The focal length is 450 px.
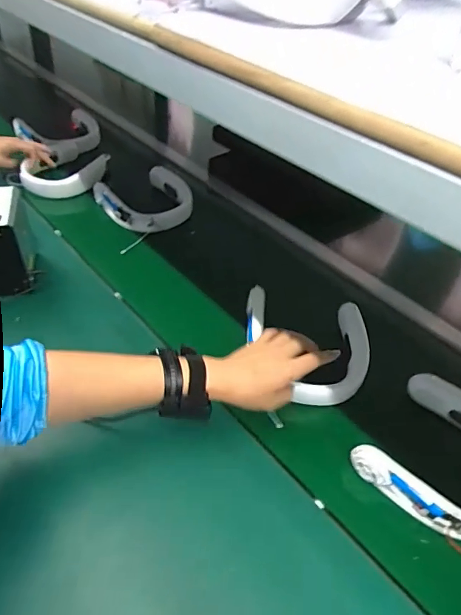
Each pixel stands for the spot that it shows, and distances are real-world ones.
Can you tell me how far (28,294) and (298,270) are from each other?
844 millimetres

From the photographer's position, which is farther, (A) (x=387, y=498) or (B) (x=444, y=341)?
(B) (x=444, y=341)

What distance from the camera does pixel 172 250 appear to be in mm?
1410

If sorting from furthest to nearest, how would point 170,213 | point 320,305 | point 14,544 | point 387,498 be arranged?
point 320,305
point 170,213
point 387,498
point 14,544

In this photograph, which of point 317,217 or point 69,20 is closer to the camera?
point 69,20

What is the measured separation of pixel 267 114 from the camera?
372mm

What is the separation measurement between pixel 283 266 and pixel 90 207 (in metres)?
0.613

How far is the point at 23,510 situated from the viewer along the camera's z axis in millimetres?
540

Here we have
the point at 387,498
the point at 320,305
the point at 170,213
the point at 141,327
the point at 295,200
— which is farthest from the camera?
the point at 320,305

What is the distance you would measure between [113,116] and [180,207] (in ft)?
2.145

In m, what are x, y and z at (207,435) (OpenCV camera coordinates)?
(-0.033, 0.183, 0.638)

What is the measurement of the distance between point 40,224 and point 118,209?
0.167 meters

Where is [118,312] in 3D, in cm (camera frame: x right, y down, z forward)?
(-20.1, 0.9, 80.3)

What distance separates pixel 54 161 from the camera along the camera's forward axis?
1.149 metres

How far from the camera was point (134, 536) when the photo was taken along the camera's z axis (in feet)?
1.789

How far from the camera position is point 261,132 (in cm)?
39.0

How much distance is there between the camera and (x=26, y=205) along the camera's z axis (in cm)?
102.7

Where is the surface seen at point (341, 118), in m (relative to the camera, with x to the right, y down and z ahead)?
(0.079, -0.135, 0.319)

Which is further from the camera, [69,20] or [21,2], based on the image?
[21,2]

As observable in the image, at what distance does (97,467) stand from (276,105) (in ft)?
1.618

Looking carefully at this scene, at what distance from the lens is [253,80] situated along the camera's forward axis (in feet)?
1.215

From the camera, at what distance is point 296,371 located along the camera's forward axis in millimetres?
597

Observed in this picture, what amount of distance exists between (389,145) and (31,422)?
430 mm
